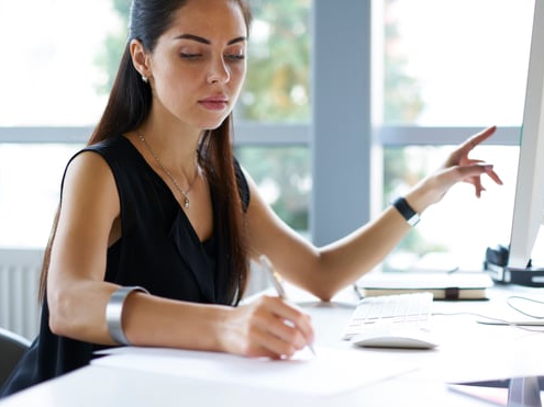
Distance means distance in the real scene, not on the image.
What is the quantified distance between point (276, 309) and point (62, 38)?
2.31 meters

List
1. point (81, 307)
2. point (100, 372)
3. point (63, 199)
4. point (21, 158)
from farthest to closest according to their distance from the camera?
point (21, 158)
point (63, 199)
point (81, 307)
point (100, 372)

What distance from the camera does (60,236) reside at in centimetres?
139

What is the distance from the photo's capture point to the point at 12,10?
3.23 m

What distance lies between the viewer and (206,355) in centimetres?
115

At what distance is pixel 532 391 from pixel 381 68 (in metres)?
1.81

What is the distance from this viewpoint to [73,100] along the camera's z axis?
315 cm

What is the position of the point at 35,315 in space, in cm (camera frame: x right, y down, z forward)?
(-79, 38, 279)

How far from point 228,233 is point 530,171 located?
0.71 m

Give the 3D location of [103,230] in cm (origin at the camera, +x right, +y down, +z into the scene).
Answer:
(-29, 5, 143)

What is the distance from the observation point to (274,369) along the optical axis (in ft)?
3.55

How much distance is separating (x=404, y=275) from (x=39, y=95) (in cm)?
180

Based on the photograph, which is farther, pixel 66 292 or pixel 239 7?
pixel 239 7

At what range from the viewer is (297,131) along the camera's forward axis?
278 cm

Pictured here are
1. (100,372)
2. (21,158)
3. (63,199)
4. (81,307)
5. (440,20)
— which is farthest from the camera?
(21,158)

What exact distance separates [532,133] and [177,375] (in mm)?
638

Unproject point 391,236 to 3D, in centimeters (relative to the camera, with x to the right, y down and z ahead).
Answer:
(27, 8, 188)

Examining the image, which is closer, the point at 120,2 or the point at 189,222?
the point at 189,222

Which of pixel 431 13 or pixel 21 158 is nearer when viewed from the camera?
pixel 431 13

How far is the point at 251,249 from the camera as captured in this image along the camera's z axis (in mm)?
1899

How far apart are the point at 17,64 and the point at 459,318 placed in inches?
90.2

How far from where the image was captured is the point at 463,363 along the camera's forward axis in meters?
1.16

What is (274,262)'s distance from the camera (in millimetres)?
1922
